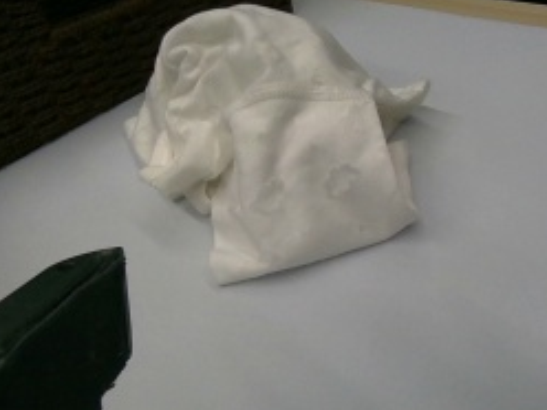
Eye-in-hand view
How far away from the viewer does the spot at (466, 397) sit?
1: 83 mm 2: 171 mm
2
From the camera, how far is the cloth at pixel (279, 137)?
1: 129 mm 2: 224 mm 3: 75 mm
2
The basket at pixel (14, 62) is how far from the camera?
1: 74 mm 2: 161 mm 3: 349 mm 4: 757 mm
3
